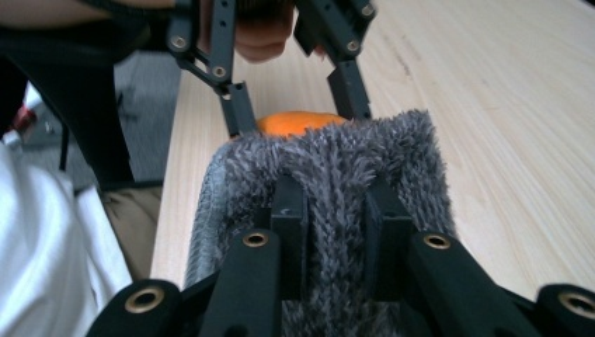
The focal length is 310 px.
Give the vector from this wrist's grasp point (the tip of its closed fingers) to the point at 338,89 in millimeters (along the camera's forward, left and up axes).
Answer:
(50, -13, 49)

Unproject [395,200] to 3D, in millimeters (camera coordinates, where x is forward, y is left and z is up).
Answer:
(77, -25, -8)

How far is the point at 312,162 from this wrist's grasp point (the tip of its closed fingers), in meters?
0.030

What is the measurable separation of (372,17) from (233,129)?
9.5cm

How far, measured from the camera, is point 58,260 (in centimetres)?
24.9

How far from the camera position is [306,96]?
330 millimetres

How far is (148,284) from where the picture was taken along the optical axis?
60 millimetres

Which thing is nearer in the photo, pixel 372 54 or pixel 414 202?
pixel 414 202

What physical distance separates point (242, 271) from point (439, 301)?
0.117 feet

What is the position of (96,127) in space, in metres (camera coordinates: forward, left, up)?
(0.419, 0.278, 0.057)

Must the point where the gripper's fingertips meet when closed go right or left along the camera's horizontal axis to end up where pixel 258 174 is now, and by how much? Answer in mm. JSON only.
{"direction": "left", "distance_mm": 19}

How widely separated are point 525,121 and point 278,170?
327mm

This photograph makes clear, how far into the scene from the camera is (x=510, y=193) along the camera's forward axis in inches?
9.92

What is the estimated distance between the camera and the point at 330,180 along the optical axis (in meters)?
0.082

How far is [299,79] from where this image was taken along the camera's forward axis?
0.349 meters

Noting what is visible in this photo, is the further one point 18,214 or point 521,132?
point 521,132

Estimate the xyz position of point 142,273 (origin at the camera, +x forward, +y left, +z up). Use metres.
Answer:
(0.292, 0.149, -0.101)

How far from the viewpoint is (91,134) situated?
427mm

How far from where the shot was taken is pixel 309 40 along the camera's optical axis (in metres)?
0.199

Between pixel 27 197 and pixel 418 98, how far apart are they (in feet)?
1.308

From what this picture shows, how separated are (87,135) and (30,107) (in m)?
1.204

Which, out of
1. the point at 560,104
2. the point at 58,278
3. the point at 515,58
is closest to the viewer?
the point at 58,278

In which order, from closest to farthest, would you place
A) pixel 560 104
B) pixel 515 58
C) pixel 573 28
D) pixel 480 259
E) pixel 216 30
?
1. pixel 216 30
2. pixel 480 259
3. pixel 560 104
4. pixel 515 58
5. pixel 573 28

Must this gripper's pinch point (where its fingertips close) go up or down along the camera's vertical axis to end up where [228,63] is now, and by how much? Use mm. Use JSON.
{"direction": "up", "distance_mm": 55}

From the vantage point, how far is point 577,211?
241 mm

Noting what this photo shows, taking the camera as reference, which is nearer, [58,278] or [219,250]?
[219,250]

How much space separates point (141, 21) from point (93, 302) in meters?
0.281
